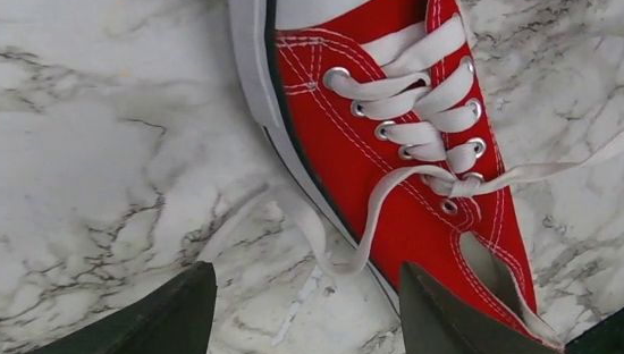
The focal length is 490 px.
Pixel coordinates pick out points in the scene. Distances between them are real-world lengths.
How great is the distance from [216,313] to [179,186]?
0.064m

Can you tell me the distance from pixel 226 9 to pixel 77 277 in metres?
0.118

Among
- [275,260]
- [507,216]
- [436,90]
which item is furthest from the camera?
[275,260]

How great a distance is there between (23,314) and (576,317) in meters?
0.373

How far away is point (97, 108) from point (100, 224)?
1.74 inches

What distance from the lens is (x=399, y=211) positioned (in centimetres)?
21.5

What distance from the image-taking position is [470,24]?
0.243m

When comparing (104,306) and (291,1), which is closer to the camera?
(291,1)

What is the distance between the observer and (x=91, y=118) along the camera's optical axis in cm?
17.9

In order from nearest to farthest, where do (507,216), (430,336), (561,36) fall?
1. (430,336)
2. (507,216)
3. (561,36)

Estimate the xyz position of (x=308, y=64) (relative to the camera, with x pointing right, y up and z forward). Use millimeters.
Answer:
(-1, 38, 172)

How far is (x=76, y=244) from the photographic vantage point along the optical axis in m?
0.189

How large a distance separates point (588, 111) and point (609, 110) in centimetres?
2.2

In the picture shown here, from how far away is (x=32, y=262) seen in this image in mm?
183

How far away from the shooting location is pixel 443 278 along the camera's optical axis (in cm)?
23.3

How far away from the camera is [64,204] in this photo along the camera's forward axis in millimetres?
183

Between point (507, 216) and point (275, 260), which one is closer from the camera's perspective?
point (507, 216)

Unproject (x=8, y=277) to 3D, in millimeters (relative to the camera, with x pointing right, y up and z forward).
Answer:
(-111, -37, 181)

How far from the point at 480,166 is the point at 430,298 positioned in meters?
0.104

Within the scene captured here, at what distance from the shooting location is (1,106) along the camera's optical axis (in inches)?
6.55

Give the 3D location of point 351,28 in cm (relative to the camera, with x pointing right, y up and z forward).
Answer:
(1.3, 5.0, 16.9)

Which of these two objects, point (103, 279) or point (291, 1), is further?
point (103, 279)

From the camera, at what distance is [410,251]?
0.727ft
